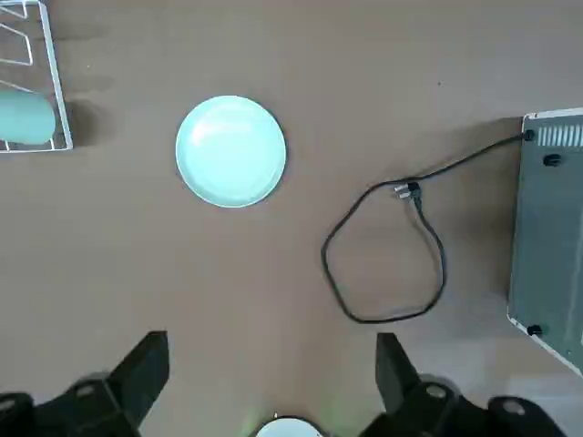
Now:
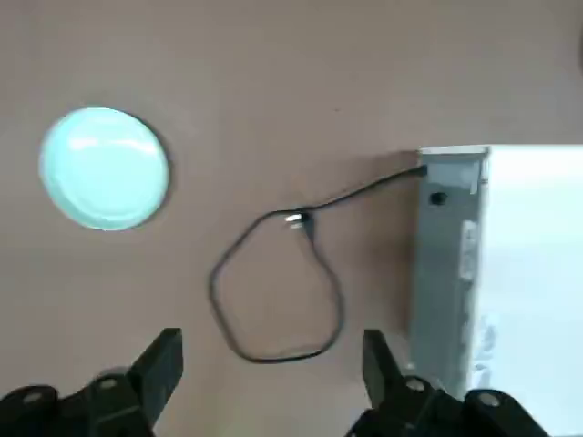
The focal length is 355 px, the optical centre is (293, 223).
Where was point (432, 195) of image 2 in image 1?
[544, 157]
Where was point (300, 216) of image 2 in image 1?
[406, 185]
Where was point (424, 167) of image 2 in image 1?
[529, 132]
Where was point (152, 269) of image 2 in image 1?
[271, 241]
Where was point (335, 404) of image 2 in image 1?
[437, 360]
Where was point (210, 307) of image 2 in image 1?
[323, 274]
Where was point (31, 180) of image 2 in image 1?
[164, 166]
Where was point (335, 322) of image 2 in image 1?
[438, 284]
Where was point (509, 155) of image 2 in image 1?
out of view
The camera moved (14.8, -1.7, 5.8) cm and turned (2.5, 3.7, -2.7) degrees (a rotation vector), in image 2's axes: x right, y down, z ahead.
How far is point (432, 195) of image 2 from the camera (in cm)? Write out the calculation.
Same point in image 1: (544, 157)
Lens distortion: small
With the camera's turn undone = (544, 157) rotated by (-2.5, -3.7, 2.7) degrees = (512, 186)
Disparity in x = 512 - 432 = 80 px
Pixels from centre = 512 - 293 = 219 px
Depth = (focal length · move right - pixels from centre · move ahead) / disparity = (355 · 14.8 - 219 · 5.8) / 80 = (5254 - 1270.2) / 80 = 3983.8 / 80 = 49.8 cm
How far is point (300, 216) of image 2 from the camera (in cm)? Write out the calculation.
Same point in image 1: (406, 185)
Lens distortion: small
With the camera's turn undone = (406, 185) rotated by (-2.5, -3.7, 2.7) degrees = (382, 206)
Disparity in x = 382 - 300 = 82 px
Pixels from centre = 382 - 293 = 89 px
Depth = (focal length · move right - pixels from centre · move ahead) / disparity = (355 · 14.8 - 89 · 5.8) / 82 = (5254 - 516.2) / 82 = 4737.8 / 82 = 57.8 cm
